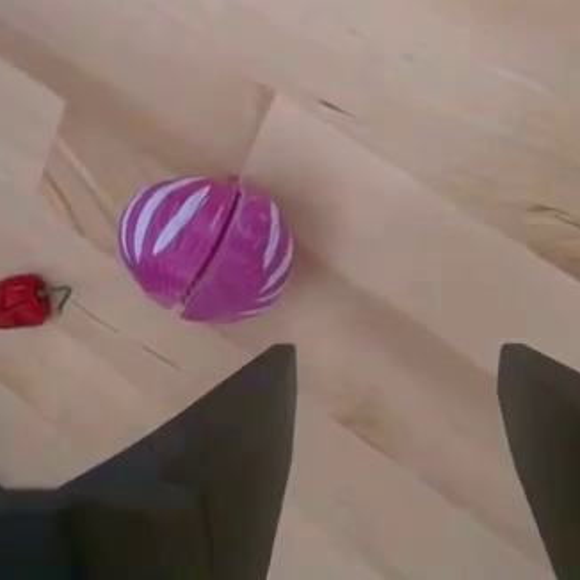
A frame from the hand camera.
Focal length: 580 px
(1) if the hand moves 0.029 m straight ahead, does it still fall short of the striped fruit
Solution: Yes.
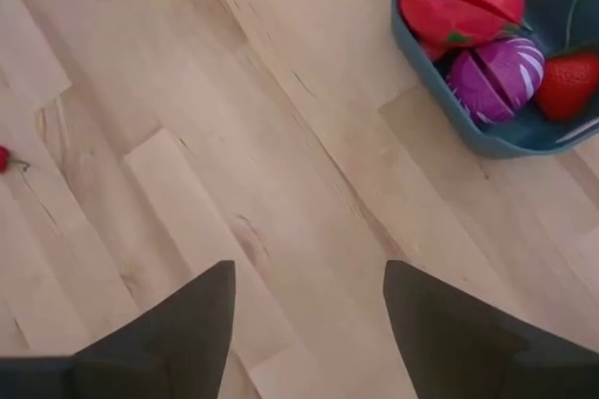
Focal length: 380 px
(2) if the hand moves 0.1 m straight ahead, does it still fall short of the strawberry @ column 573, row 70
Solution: Yes.
